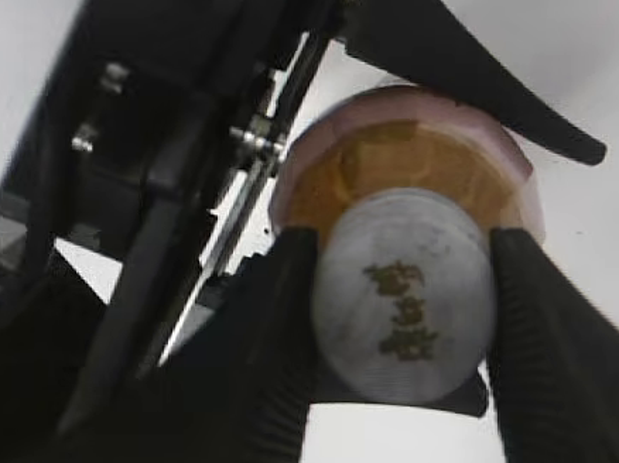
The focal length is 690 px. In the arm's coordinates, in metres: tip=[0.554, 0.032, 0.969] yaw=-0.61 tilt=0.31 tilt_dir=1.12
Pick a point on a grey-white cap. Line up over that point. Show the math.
Grey-white cap: pixel (406, 312)
Where the gripper would land: (406, 283)
Gap right in the picture ≈ 0.000 m
Gap up in the picture ≈ 0.003 m
Picture right, in the arm's axes = (cos(yaw), sin(yaw)) = (cos(-0.61), sin(-0.61)) = (0.820, -0.573)
Picture up, in the arm's axes = (-sin(yaw), cos(yaw)) = (0.573, 0.820)
Move = gap right × picture right + gap up × picture up = 0.000 × (0.820, -0.573) + 0.003 × (0.573, 0.820) = (0.002, 0.002) m
Target = tip + move = (0.554, 0.032) + (0.002, 0.002) = (0.556, 0.034) m
Distance to move = √(0.002² + 0.002²) = 0.003 m
Lined up already (within 0.02 m)? 0.003 < 0.02, so yes
